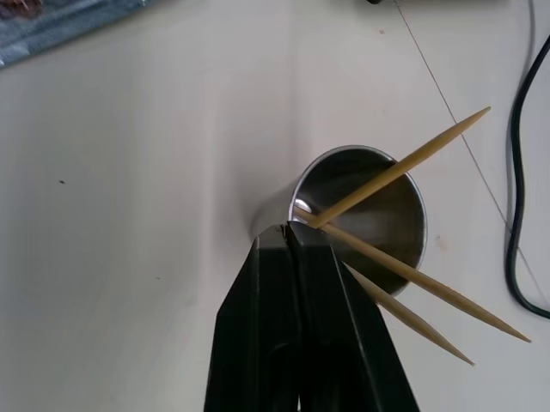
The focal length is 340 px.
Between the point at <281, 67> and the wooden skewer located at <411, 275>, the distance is 16.8 cm.
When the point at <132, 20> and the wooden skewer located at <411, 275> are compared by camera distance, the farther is the point at <132, 20>.
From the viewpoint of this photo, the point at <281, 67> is 23.4 cm away.
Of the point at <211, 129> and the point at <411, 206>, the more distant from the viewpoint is the point at <211, 129>.
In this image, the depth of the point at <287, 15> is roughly 23.9 cm.
